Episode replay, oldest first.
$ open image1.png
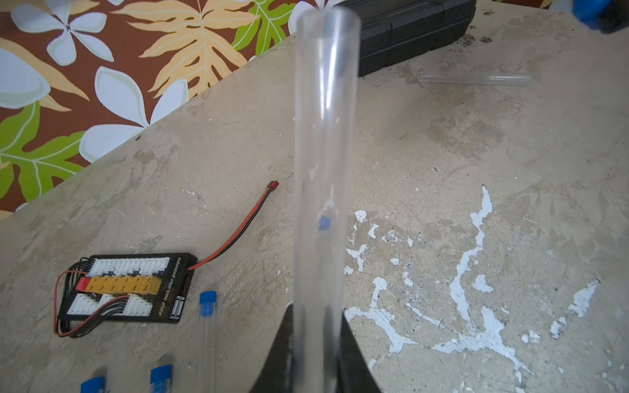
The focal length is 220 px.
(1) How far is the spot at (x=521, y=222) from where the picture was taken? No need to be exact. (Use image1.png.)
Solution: Looks like 228 millimeters.
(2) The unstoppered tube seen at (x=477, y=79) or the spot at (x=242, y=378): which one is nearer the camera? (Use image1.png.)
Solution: The spot at (x=242, y=378), by the look of it.
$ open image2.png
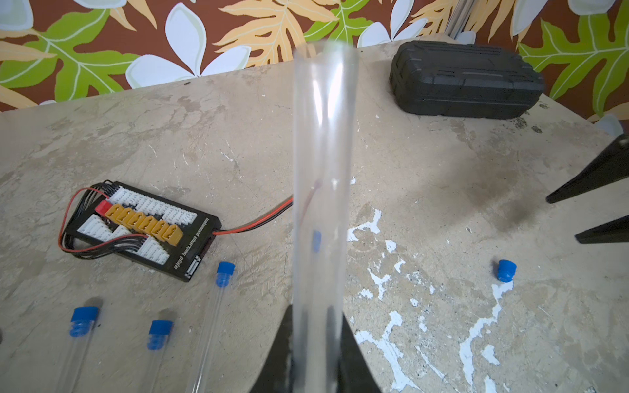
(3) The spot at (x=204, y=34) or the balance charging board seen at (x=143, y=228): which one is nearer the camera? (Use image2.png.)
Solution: The balance charging board seen at (x=143, y=228) is nearer the lens.
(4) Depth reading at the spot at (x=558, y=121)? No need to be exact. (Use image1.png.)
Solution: Somewhere near 282 millimeters.
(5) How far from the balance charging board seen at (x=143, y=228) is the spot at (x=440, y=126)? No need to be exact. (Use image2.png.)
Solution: Roughly 464 millimeters.
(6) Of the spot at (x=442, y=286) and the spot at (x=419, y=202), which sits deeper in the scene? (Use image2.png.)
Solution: The spot at (x=419, y=202).
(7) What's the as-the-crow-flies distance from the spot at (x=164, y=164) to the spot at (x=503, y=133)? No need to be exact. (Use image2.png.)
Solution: 564 millimeters
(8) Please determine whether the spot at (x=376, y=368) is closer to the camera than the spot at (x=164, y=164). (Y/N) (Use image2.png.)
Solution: Y
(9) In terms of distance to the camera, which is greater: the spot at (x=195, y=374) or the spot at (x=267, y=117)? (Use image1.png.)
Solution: My answer is the spot at (x=267, y=117).
